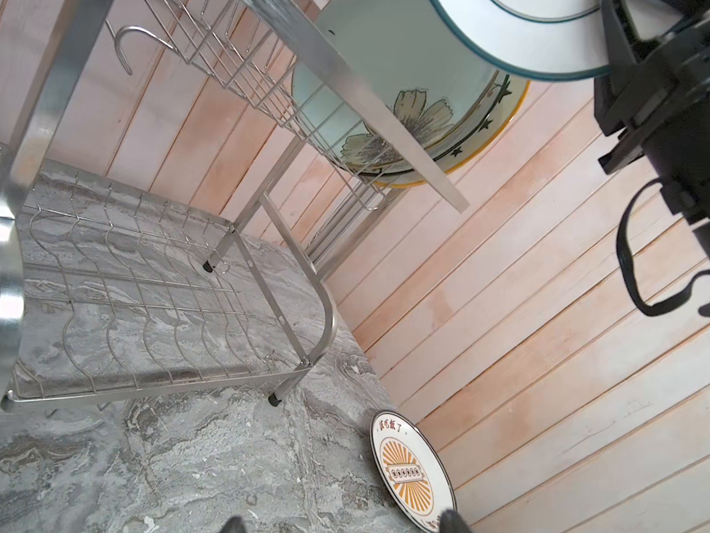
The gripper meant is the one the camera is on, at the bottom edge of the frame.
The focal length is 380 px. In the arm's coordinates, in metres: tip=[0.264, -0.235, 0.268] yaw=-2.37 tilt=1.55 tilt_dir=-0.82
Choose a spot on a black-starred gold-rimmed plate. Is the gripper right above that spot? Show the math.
Black-starred gold-rimmed plate: pixel (487, 124)
Going straight down, the gripper lands: below the image
Gap right in the image ≈ 0.052 m
Gap up in the image ≈ 0.304 m
Image right, in the arm's axes = (cos(yaw), sin(yaw)) = (cos(-2.37), sin(-2.37)) = (-0.717, -0.697)
Image up, in the arm's axes = (-sin(yaw), cos(yaw)) = (0.697, -0.717)
Move = gap right × image right + gap up × image up = 0.052 × (-0.717, -0.697) + 0.304 × (0.697, -0.717) = (0.175, -0.254) m
New position = tip + move = (0.264, -0.235) + (0.175, -0.254) = (0.439, -0.489) m
Distance to move = √(0.175² + (-0.254)²) = 0.308 m
Lined up (within 0.02 m)? 0.308 ≥ 0.02, so no
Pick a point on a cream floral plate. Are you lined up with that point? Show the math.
Cream floral plate: pixel (421, 116)
Going straight down, the gripper lands: below the image
Gap right in the image ≈ -0.001 m
Gap up in the image ≈ 0.277 m
Image right, in the arm's axes = (cos(yaw), sin(yaw)) = (cos(-2.37), sin(-2.37)) = (-0.717, -0.697)
Image up, in the arm's axes = (-sin(yaw), cos(yaw)) = (0.697, -0.717)
Move = gap right × image right + gap up × image up = -0.001 × (-0.717, -0.697) + 0.277 × (0.697, -0.717) = (0.194, -0.198) m
New position = tip + move = (0.264, -0.235) + (0.194, -0.198) = (0.458, -0.433) m
Distance to move = √(0.194² + (-0.198)²) = 0.277 m
Lined up (within 0.02 m)? 0.277 ≥ 0.02, so no
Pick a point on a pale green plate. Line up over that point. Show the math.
Pale green plate: pixel (375, 34)
Going straight down, the gripper lands: below the image
Gap right in the image ≈ -0.063 m
Gap up in the image ≈ 0.317 m
Image right, in the arm's axes = (cos(yaw), sin(yaw)) = (cos(-2.37), sin(-2.37)) = (-0.717, -0.697)
Image up, in the arm's axes = (-sin(yaw), cos(yaw)) = (0.697, -0.717)
Move = gap right × image right + gap up × image up = -0.063 × (-0.717, -0.697) + 0.317 × (0.697, -0.717) = (0.266, -0.183) m
New position = tip + move = (0.264, -0.235) + (0.266, -0.183) = (0.530, -0.418) m
Distance to move = √(0.266² + (-0.183)²) = 0.323 m
Lined up before the move (within 0.02 m)? 0.323 ≥ 0.02, so no
